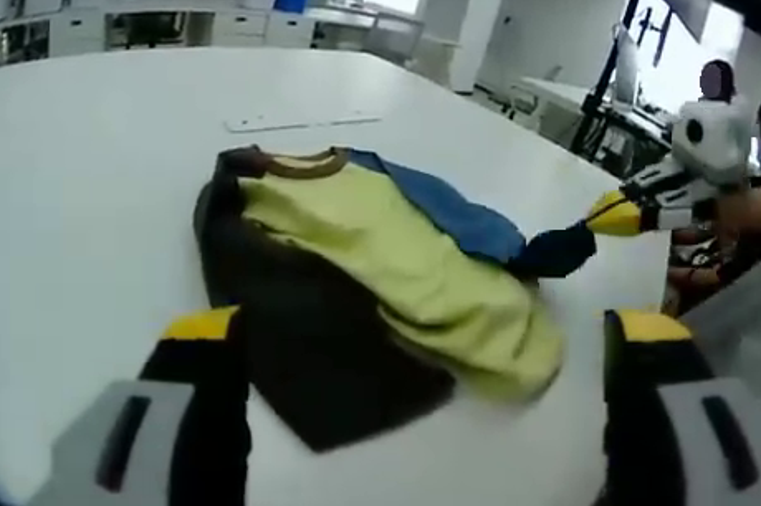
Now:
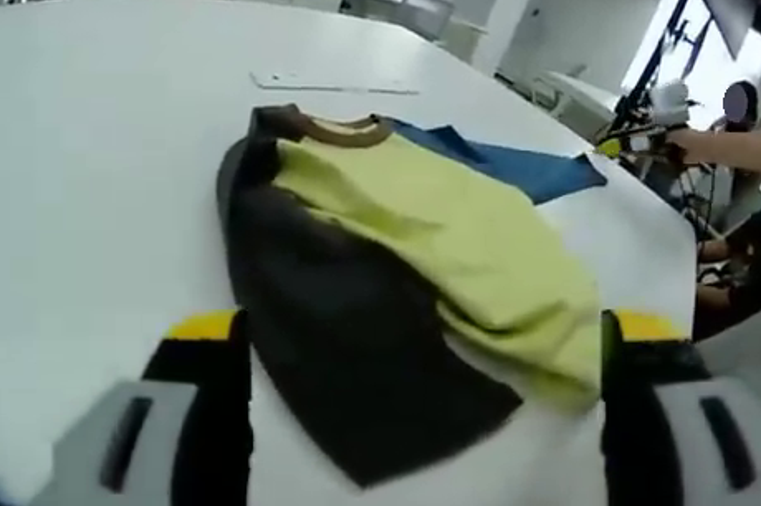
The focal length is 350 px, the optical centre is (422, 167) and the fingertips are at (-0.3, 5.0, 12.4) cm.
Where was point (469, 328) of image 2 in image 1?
[400, 324]
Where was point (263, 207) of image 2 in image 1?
[235, 235]
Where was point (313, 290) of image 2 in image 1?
[273, 297]
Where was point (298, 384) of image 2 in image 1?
[264, 370]
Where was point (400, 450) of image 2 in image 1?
[347, 422]
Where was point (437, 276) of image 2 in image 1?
[371, 283]
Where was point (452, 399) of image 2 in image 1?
[394, 381]
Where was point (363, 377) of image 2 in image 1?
[313, 364]
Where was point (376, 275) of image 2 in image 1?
[322, 283]
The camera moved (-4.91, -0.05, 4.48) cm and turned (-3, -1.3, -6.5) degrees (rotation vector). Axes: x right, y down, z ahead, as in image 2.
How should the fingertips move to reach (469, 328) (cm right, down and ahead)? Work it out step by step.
Same point in image 1: (400, 324)
Lens distortion: too large to triangulate
Estimated depth ≈ 19.8 cm
Right of the camera ≈ 2.9 cm
Down from the camera ≈ 9.9 cm
From the fingertips = (right, down, depth) - fingertips = (2.9, 9.9, 19.8) - (-0.3, 5.0, 12.4) = (3.2, 4.9, 7.4) cm
If I closed now, would that point be between the fingertips? no
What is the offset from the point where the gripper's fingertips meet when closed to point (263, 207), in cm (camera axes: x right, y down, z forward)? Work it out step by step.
Same point in image 1: (235, 235)
Lens distortion: too large to triangulate
Estimated depth ≈ 21.4 cm
Right of the camera ≈ -10.5 cm
Down from the camera ≈ 2.7 cm
From the fingertips = (right, down, depth) - fingertips = (-10.5, 2.7, 21.4) - (-0.3, 5.0, 12.4) = (-10.2, -2.3, 9.0) cm
If I closed now, would that point be between the fingertips? no
